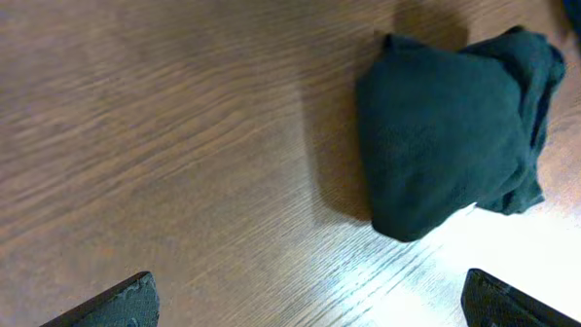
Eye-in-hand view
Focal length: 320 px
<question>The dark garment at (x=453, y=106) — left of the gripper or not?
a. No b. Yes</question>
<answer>a</answer>
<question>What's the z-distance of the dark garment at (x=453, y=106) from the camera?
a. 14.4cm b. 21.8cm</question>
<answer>b</answer>
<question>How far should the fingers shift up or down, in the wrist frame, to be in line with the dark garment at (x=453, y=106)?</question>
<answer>up: 1.9cm</answer>
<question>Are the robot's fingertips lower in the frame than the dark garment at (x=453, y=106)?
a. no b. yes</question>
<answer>b</answer>
